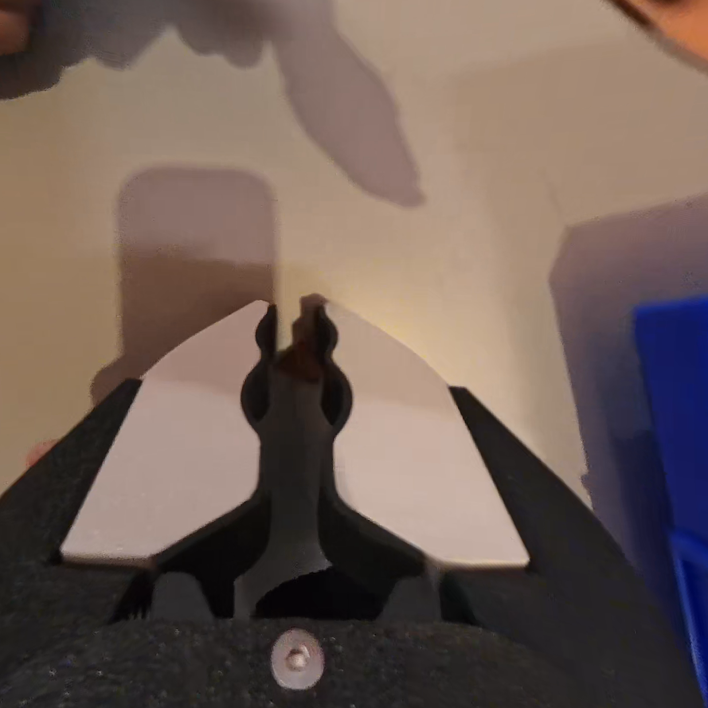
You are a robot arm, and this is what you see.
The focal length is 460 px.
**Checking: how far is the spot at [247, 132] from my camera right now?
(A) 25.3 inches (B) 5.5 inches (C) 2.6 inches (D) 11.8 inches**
B

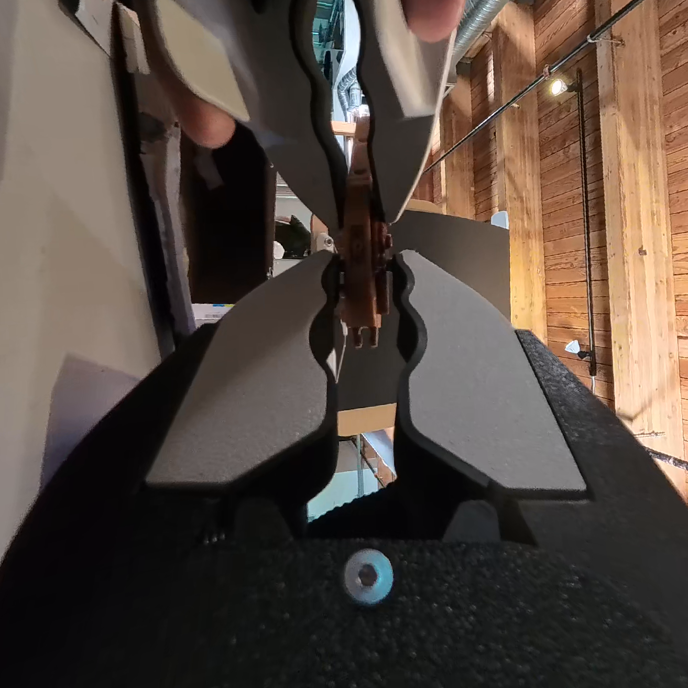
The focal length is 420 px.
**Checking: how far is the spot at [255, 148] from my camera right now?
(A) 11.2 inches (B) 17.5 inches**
B

